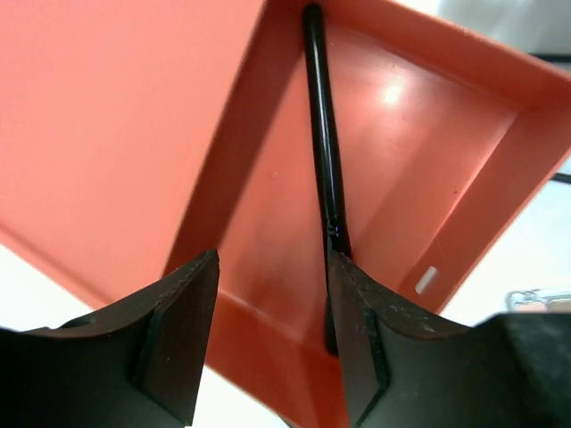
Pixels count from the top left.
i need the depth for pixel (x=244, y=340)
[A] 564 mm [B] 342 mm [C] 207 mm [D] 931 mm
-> [C] 207 mm
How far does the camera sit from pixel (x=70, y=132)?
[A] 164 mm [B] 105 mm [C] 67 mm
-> [A] 164 mm
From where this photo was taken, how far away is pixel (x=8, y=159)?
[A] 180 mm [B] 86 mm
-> [A] 180 mm
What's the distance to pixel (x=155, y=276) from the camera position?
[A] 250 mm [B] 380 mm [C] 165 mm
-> [C] 165 mm
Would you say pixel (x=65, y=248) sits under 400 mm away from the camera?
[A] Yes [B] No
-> [A] Yes
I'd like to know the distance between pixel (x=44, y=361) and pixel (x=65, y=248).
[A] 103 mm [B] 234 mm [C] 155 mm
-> [C] 155 mm
